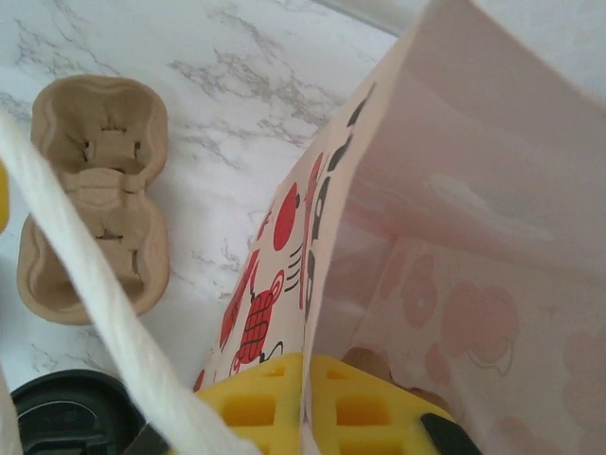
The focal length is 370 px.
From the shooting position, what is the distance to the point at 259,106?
42.1 centimetres

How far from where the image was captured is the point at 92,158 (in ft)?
1.139

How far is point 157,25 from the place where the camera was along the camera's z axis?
1.371 feet

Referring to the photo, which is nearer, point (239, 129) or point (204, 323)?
point (204, 323)

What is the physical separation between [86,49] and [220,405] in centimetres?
44.6

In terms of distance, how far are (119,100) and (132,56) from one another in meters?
0.095

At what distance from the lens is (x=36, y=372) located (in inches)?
11.96

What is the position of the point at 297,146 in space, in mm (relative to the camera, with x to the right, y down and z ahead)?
(-6, -95, 419)

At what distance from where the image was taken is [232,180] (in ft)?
1.278

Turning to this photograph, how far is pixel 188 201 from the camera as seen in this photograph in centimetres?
37.3

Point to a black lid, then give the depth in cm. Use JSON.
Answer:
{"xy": [66, 417], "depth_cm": 20.3}

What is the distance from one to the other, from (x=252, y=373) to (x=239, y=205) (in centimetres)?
31.5

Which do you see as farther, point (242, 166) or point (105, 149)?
point (242, 166)

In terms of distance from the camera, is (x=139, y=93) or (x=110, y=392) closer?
(x=110, y=392)

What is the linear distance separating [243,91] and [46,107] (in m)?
0.193

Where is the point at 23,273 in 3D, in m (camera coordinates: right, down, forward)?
(-0.208, 0.032, 0.274)

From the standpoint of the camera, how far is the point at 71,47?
15.21 inches

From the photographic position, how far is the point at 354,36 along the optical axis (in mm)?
483
